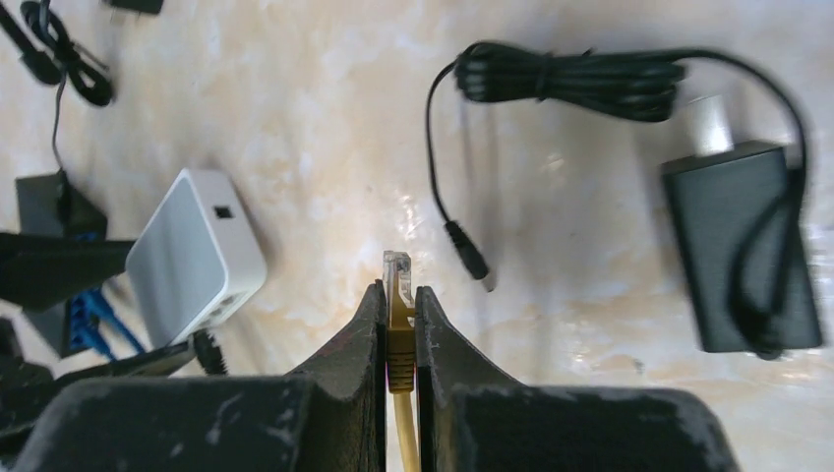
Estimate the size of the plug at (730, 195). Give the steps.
Actual size ~ 6.7 cm
Endpoints: (707, 98), (769, 359)
Size in pixels = sqrt((769 - 707)**2 + (359 - 98)**2) = 268 px
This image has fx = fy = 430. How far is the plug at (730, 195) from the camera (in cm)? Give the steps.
Depth = focal length * actual size / size in pixels = 430 * 6.7 / 268 = 10.8 cm
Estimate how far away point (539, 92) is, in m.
0.126
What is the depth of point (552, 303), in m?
0.162
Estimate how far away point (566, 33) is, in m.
0.138
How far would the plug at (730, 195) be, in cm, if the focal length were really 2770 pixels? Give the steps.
Depth = focal length * actual size / size in pixels = 2770 * 6.7 / 268 = 69.2 cm
